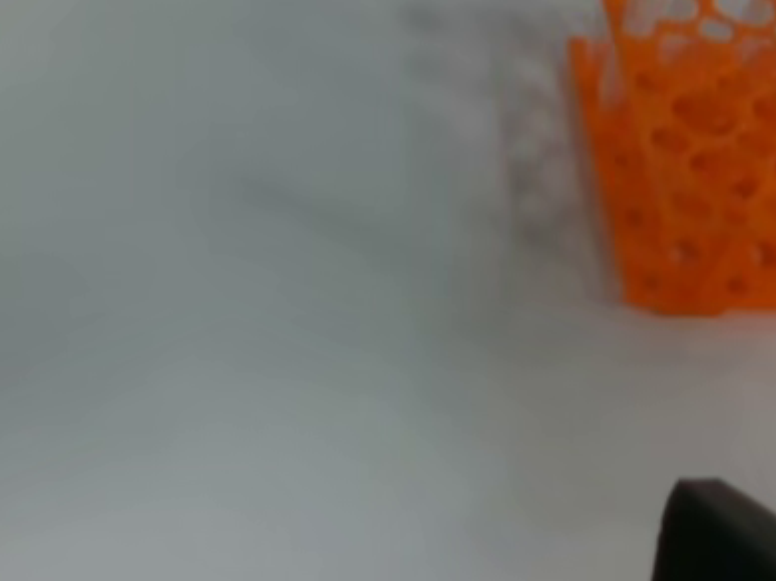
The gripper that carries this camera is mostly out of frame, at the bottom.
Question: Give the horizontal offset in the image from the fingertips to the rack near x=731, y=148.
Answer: right 0.205 metres

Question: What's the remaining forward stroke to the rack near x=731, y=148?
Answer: about 0.391 metres

